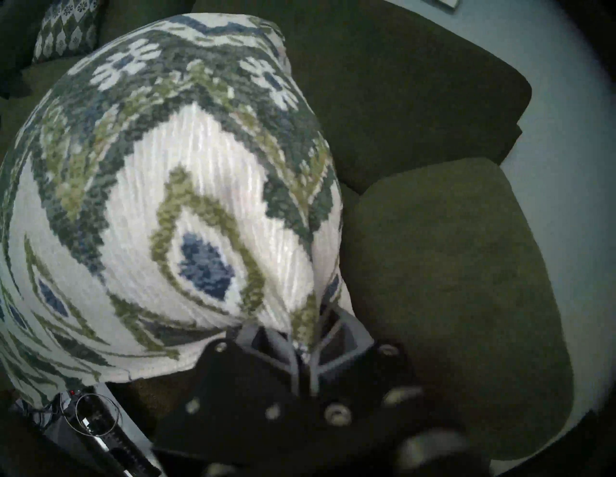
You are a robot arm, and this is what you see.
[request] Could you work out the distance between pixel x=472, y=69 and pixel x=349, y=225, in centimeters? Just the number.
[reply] 45.4
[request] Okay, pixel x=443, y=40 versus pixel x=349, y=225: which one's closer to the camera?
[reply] pixel x=349, y=225
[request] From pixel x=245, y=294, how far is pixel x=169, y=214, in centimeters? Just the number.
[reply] 3.7
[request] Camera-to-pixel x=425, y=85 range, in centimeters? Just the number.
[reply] 45.1
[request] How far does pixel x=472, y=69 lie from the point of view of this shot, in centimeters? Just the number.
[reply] 41.3
